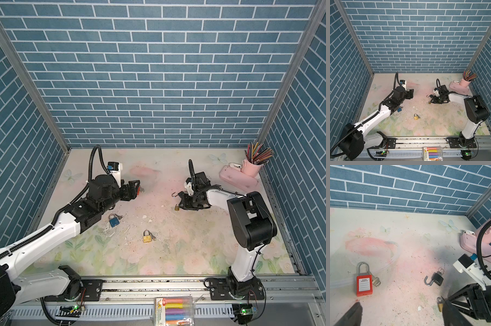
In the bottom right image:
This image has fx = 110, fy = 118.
Give me the fingertip distance to the red padlock located at (364, 284). Use centimetres.
21.3 cm.

